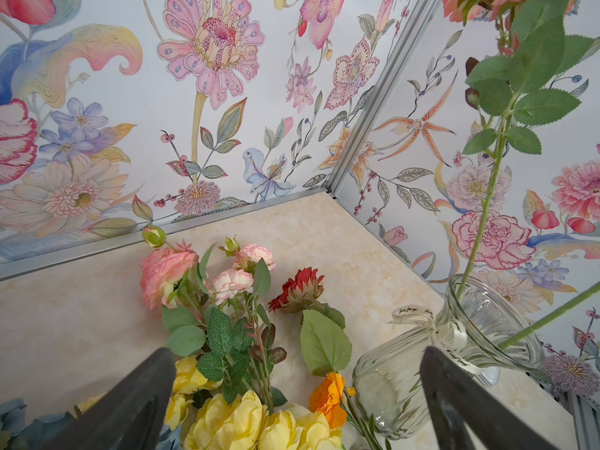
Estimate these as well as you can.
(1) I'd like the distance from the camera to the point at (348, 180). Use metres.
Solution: Measured from the camera, the point at (348, 180) is 0.817 m away.
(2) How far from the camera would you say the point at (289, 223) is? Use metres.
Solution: The photo places the point at (289, 223) at a depth of 0.591 m.
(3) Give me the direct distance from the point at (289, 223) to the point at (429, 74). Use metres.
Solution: Between the point at (289, 223) and the point at (429, 74), the distance is 0.481 m.
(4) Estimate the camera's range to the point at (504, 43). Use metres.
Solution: From the viewpoint of this photo, the point at (504, 43) is 0.249 m away.
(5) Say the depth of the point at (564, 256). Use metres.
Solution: The point at (564, 256) appears at a camera distance of 0.528 m.
